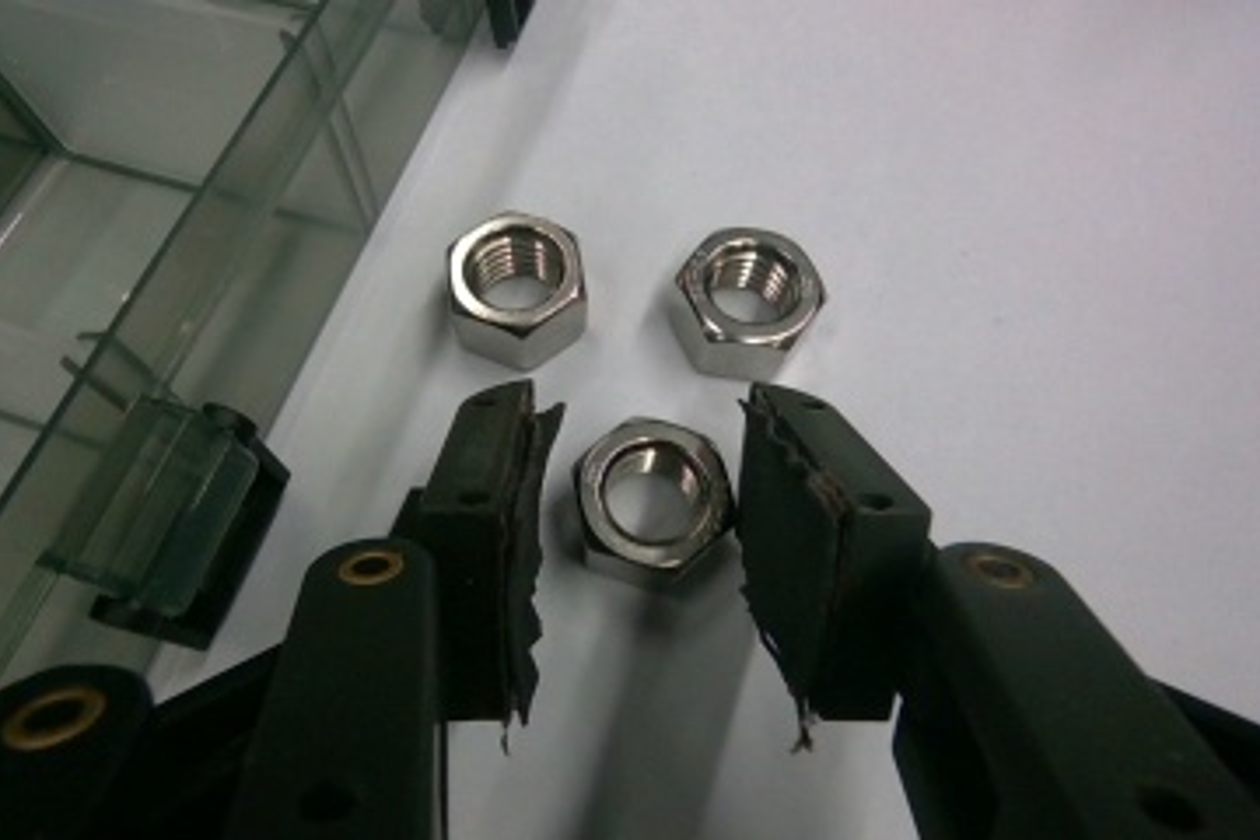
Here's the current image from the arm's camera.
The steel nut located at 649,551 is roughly 2.0 cm across.
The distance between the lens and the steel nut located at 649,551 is 9.9 cm.
